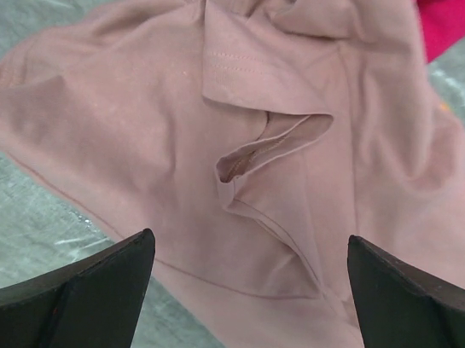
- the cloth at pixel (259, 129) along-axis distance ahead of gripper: 9.6 cm
